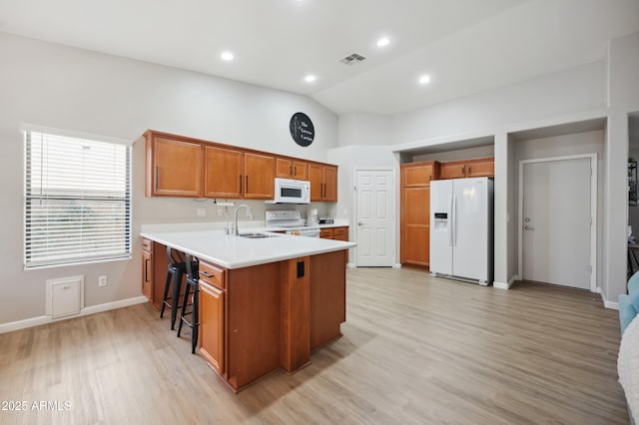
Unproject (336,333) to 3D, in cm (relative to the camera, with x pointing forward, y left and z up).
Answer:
(254, -16, -114)

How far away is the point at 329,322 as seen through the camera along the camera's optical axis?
246cm

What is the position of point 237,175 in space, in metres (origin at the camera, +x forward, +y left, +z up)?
(4.04, 1.23, 0.56)

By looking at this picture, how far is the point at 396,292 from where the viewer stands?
3.94m

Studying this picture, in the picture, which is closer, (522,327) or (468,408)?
(468,408)

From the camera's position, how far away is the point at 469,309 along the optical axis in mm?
3279

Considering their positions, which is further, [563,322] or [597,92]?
[597,92]

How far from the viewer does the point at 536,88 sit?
13.4 feet

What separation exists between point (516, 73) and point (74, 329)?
6459 millimetres

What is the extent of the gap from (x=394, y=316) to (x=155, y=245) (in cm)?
290

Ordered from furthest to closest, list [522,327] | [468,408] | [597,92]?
[597,92] > [522,327] > [468,408]

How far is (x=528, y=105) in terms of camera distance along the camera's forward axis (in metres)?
4.14

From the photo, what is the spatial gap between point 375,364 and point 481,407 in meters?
0.73

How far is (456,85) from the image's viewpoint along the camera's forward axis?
450cm

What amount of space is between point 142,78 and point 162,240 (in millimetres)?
2255

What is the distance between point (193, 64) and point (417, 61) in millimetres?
3201

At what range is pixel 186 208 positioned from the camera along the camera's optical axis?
381cm

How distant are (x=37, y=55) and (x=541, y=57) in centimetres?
603

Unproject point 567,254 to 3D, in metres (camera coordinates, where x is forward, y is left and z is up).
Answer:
(4.29, -3.93, -0.67)

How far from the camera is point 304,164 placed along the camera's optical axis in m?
5.07

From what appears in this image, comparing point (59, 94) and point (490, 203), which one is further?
point (490, 203)

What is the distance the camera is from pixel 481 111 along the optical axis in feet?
15.1

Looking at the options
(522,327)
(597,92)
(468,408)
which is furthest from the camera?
(597,92)
